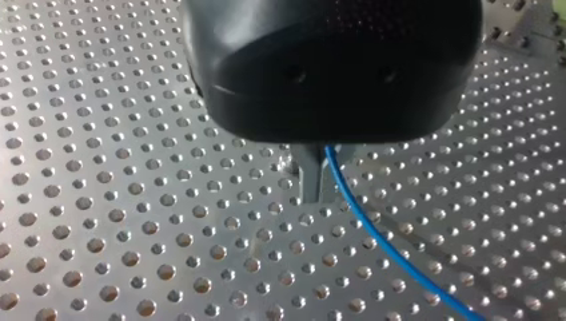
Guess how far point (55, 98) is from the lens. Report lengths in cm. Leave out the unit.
27.2
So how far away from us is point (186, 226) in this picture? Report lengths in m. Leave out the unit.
0.230
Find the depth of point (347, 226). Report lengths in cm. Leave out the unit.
24.8
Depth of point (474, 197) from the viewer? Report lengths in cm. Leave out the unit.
27.9
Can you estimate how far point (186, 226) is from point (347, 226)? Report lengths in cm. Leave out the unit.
9.6
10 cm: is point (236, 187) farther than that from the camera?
yes
